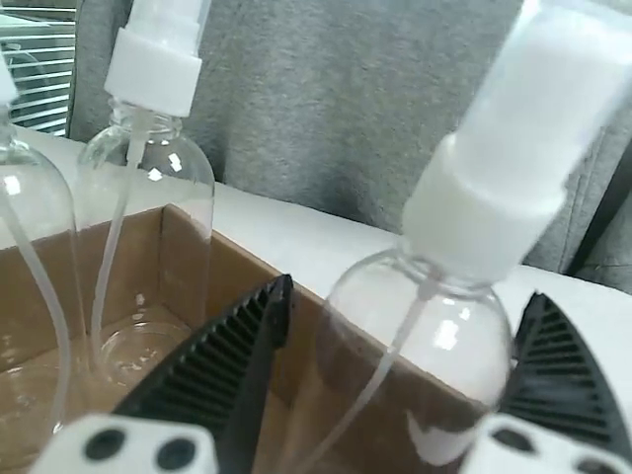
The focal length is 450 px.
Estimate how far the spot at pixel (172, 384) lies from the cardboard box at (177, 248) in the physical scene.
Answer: About 6.2 centimeters
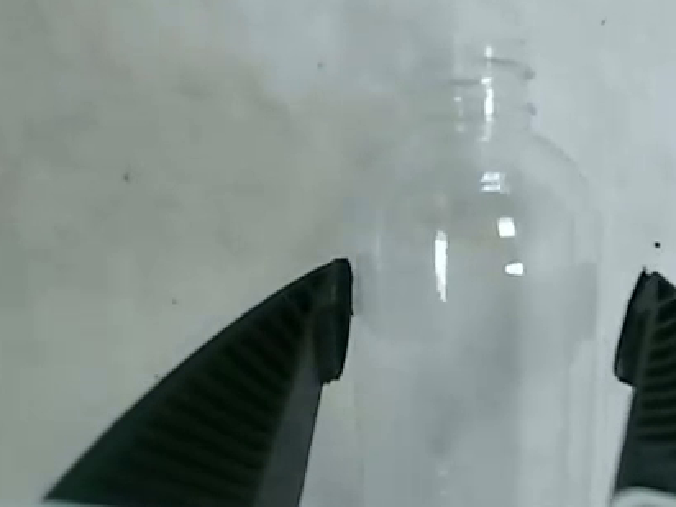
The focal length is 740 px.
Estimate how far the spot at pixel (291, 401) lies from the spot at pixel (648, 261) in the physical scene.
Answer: About 8.2 centimeters
